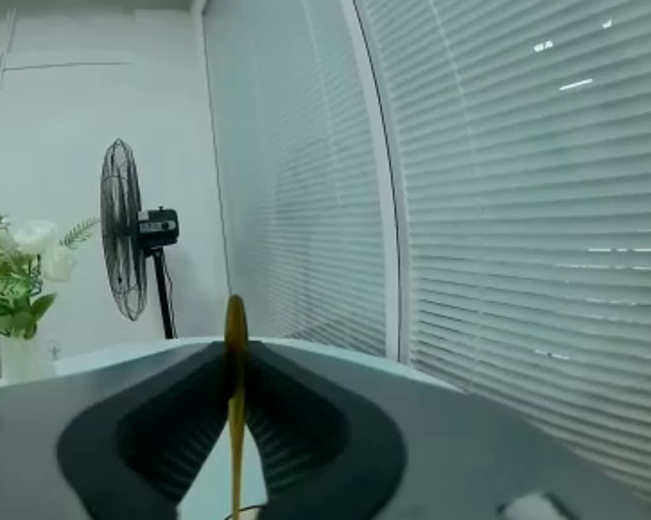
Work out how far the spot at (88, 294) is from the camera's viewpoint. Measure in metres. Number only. 1.199
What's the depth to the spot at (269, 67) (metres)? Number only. 0.792
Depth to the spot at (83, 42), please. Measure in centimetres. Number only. 91.0
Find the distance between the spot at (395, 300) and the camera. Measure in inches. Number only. 23.8
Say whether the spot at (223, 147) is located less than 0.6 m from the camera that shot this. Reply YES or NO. NO
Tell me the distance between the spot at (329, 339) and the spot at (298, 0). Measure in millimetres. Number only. 1025
